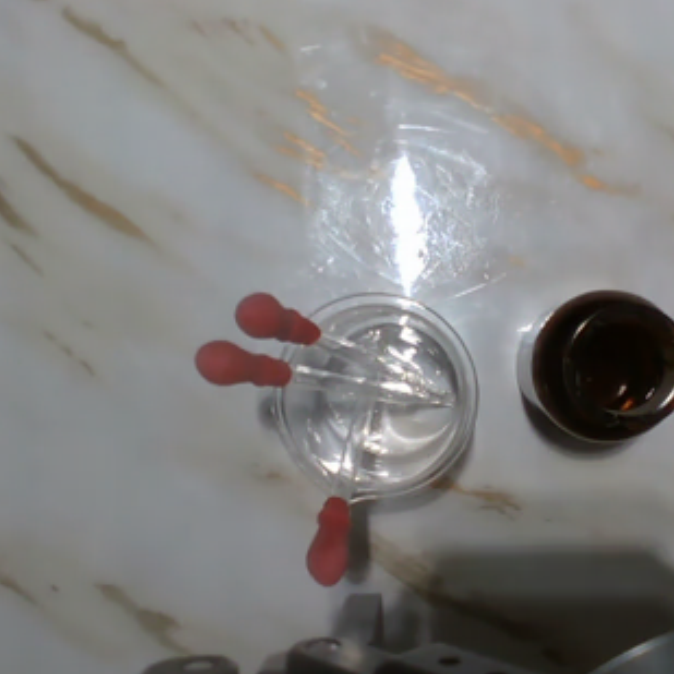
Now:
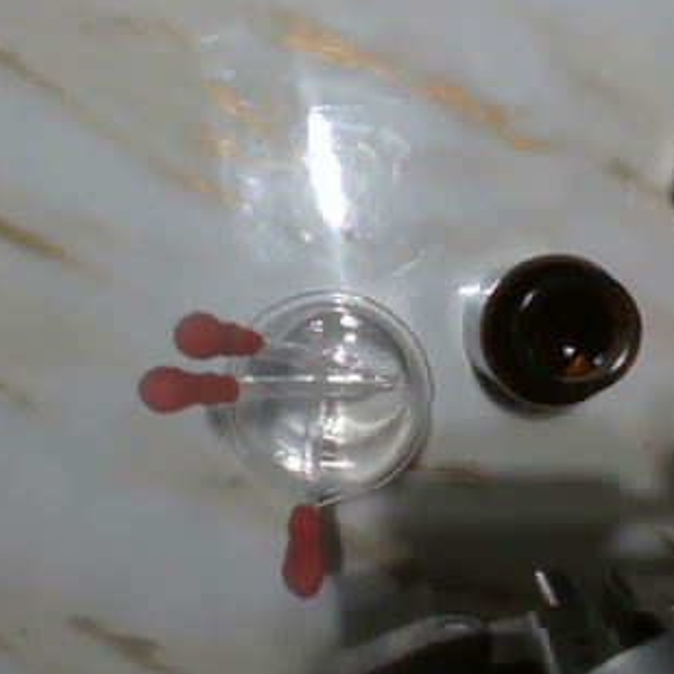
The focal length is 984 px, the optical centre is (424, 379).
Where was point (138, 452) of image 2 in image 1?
[185, 433]
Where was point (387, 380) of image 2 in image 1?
[436, 397]
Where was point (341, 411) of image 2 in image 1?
[387, 421]
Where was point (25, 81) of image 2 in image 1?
[132, 68]
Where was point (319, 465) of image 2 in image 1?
[358, 470]
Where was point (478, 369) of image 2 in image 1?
[527, 399]
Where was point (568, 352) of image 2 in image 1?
[619, 391]
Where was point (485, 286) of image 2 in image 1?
[542, 315]
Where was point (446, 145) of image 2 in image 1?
[523, 176]
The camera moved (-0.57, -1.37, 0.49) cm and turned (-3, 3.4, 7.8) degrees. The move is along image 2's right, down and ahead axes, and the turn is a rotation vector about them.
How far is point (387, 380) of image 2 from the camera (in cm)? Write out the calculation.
In image 1: (436, 397)
Lens distortion: small
Without the rotation = (436, 397) rotated by (3, -3.4, -7.8) degrees = (377, 348)
Parallax in y = 348 - 380 = -32 px
Pixels from centre = 348 - 379 = -31 px
Depth = (focal length * move down - pixels from centre * move ahead) / parallax = (984 * (-1.37) - (-31) * 0.49) / (-32) = (-1348.08 - (-15.19)) / (-32) = -1332.89 / (-32) = 41.7 cm
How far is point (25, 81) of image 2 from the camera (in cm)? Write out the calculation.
In image 1: (132, 68)
Lens distortion: small
Without the rotation = (132, 68) rotated by (3, -3.4, -7.8) degrees = (17, 52)
Parallax in y = 52 - 81 = -29 px
Pixels from centre = 52 - 379 = -327 px
Depth = (focal length * move down - pixels from centre * move ahead) / parallax = (984 * (-1.37) - (-327) * 0.49) / (-29) = (-1348.08 - (-160.23)) / (-29) = -1187.85 / (-29) = 41.0 cm
